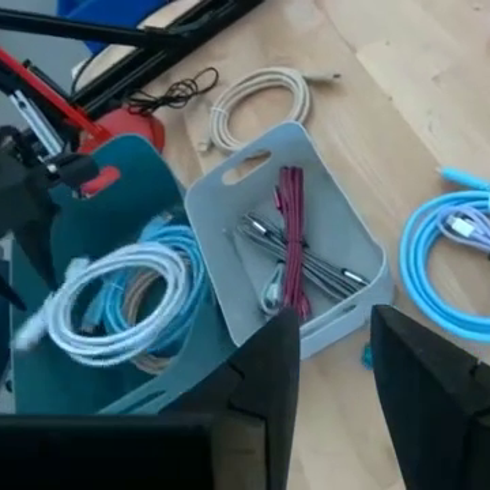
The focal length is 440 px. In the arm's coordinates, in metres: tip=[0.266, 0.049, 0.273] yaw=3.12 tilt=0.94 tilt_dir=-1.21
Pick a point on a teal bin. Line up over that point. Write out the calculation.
Teal bin: pixel (60, 387)
Spot straight below the gripper: (473, 429)
Error right in the image ≈ -0.356 m
Error up in the image ≈ 0.043 m
Image right, in the arm's axes = (cos(yaw), sin(yaw)) = (cos(3.12), sin(3.12)) = (-1.000, 0.022)
Image up, in the arm's axes = (-sin(yaw), cos(yaw)) = (-0.022, -1.000)
Move = error right × image right + error up × image up = -0.356 × (-1.000, 0.022) + 0.043 × (-0.022, -1.000) = (0.355, -0.051) m
Target = tip + move = (0.266, 0.049) + (0.355, -0.051) = (0.621, -0.002) m
Length of the move = √(0.355² + (-0.051)²) = 0.359 m
Lined up already (within 0.02 m)? 0.359 ≥ 0.02, so no
